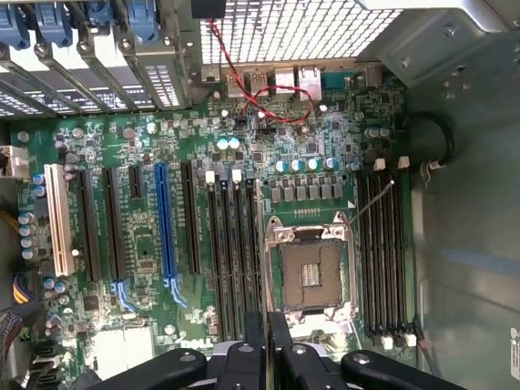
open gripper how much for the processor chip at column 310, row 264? It's about 5.0 cm across.
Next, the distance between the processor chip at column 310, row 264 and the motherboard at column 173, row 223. About 12.0 cm, straight-line.
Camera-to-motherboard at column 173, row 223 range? 29.4 cm or so.
